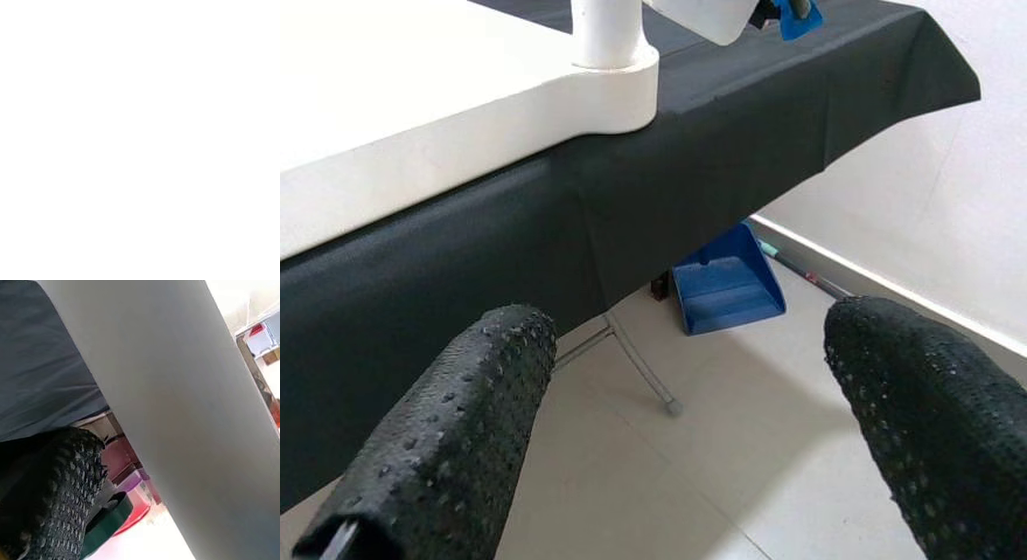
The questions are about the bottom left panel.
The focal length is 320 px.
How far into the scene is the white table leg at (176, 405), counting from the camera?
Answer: About 0.079 m
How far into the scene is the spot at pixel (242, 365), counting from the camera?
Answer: About 0.084 m
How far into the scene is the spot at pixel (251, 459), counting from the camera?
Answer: About 0.076 m
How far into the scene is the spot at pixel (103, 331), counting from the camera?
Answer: About 0.085 m
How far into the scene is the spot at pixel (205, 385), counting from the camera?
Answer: About 0.079 m
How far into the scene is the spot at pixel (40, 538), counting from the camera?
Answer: About 0.062 m
